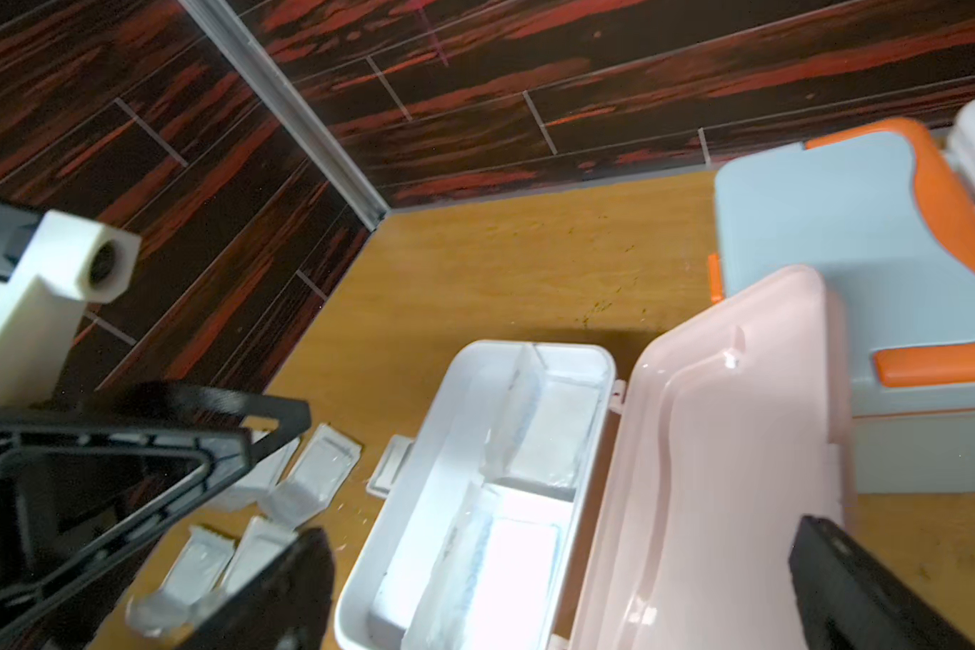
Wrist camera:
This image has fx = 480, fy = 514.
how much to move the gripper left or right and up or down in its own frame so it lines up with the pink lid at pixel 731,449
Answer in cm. Right 9.2 centimeters; down 10.6 centimeters
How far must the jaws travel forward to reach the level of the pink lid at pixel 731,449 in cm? Approx. 13.0 centimeters
